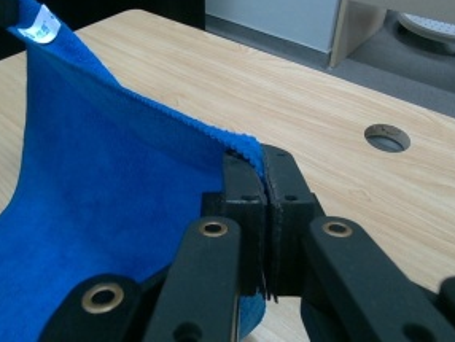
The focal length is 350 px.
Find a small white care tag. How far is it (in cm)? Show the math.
Position in the image: (42, 32)
Opposite edges: (30, 39), (53, 16)
Size in pixels = sqrt((53 - 30)^2 + (39 - 16)^2) = 33 px
Physical size ≈ 2.4 cm
Depth = focal length * physical size / size in pixels = 350 * 2.4 / 33 = 25.5 cm
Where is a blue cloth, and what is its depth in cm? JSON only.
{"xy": [56, 221], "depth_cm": 30.2}
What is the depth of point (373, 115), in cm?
42.5
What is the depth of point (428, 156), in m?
0.370
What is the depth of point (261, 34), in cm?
175.5
